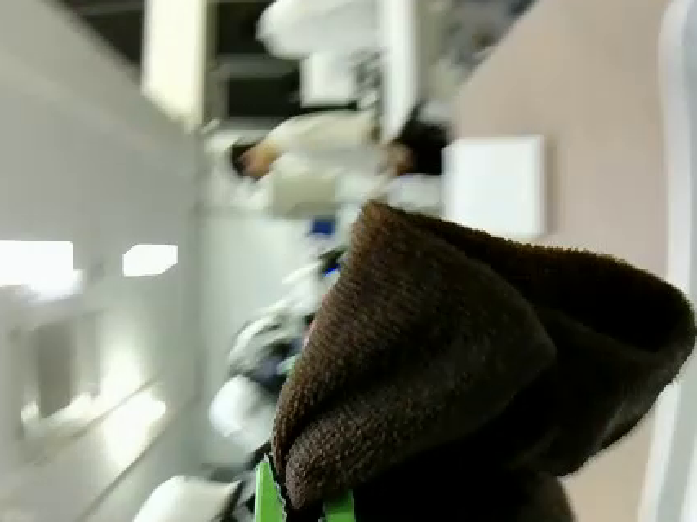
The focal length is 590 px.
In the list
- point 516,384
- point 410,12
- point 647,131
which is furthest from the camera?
point 410,12

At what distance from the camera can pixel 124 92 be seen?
3.766 m

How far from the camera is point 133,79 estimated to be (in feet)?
12.722

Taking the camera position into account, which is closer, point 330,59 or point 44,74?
point 44,74

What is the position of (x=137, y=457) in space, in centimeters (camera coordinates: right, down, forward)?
(-150.5, 140.9, 394.6)

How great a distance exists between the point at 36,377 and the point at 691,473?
3011 millimetres

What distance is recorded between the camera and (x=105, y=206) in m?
3.543

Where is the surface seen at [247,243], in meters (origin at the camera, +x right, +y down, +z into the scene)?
(-0.944, -0.167, 5.553)

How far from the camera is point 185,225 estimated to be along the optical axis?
507.3 cm

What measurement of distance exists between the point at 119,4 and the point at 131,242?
2.430m

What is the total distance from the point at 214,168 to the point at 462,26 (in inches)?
103.72

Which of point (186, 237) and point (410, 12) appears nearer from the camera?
point (410, 12)

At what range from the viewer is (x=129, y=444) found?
3823mm

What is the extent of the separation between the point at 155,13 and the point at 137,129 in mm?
1575

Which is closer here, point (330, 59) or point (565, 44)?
point (565, 44)

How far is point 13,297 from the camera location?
252.3 cm

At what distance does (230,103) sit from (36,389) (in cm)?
359.6

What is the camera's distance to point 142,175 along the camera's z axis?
412.6 cm

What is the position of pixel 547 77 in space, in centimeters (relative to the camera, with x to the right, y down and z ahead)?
(21.9, -20.1, 60.8)

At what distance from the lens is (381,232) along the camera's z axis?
0.131 meters

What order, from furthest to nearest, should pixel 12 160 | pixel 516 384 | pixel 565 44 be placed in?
pixel 12 160, pixel 565 44, pixel 516 384

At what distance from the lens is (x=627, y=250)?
0.442 m

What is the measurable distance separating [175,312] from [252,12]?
2867 mm
